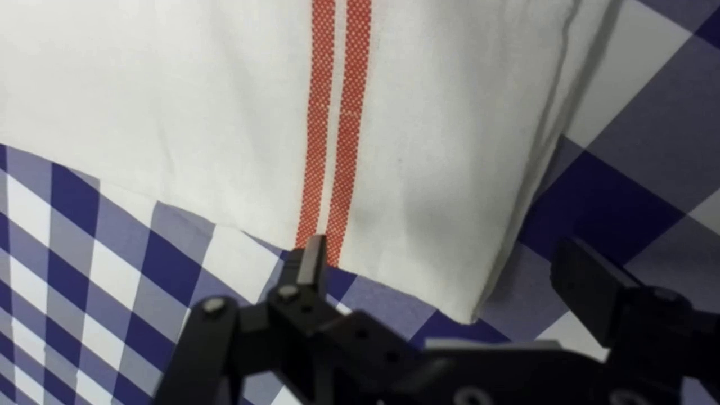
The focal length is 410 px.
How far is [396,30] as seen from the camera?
15.1 centimetres

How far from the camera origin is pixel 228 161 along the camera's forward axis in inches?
8.15

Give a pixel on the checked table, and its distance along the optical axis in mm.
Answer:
(613, 208), 152 mm

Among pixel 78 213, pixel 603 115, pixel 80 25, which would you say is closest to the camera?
pixel 603 115

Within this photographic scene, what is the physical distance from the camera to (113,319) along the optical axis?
1.049 ft

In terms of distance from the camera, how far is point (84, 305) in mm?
327

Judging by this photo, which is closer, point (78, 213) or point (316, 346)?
point (316, 346)

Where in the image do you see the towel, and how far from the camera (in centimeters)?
(253,100), 18.7 centimeters

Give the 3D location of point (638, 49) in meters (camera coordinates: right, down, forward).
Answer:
(0.088, -0.048, 0.130)

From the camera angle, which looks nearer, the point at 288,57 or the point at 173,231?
the point at 288,57

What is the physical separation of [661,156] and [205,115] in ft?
0.619

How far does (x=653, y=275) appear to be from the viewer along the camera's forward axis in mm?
157

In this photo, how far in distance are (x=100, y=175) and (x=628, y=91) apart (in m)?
0.270

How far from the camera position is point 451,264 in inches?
7.19

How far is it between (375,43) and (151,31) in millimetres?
111

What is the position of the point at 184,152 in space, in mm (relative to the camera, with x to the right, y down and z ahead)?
(-91, -26, 215)

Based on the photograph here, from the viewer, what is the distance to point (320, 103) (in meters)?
0.175

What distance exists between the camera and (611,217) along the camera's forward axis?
154 millimetres

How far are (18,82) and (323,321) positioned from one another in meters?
0.256
